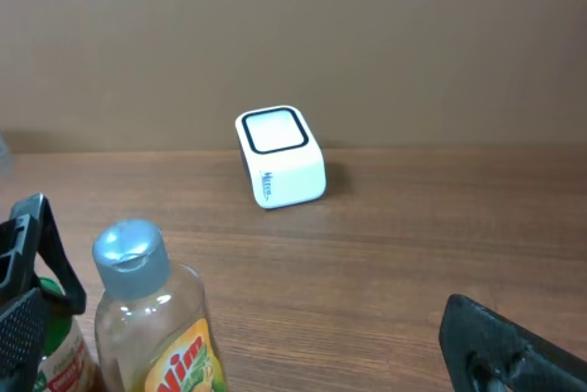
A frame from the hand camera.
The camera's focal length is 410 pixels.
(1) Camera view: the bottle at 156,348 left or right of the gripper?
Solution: left
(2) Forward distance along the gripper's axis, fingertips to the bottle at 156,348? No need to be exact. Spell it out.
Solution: six centimetres
